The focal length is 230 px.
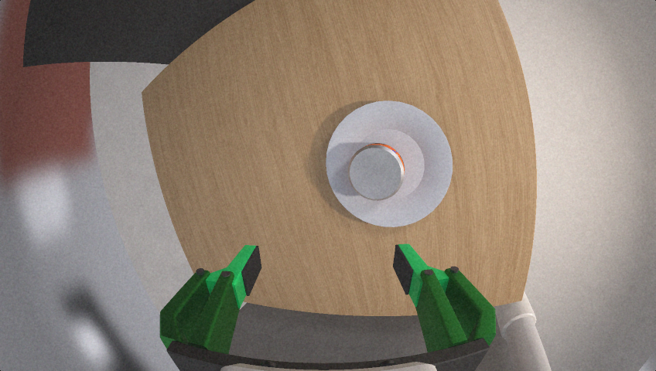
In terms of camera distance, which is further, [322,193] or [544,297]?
[544,297]

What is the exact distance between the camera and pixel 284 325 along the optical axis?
0.712 metres

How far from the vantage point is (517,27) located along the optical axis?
69.1 centimetres

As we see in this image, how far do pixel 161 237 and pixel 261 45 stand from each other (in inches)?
104.71

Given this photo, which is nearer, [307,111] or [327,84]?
[327,84]

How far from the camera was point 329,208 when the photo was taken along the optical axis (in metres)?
0.422

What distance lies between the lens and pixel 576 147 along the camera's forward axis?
0.718 m

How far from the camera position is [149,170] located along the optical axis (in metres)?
1.909

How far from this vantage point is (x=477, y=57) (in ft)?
0.881

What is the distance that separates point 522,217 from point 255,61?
56.5cm

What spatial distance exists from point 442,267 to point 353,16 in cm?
46.3

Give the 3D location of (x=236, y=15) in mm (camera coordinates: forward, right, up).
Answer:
(379, -194, 360)

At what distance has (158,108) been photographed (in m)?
0.530

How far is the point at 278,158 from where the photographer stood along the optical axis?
431 millimetres

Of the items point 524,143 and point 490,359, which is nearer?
point 524,143

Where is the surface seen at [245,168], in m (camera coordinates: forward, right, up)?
(0.465, -0.171, 0.036)

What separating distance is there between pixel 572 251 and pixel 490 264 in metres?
1.313
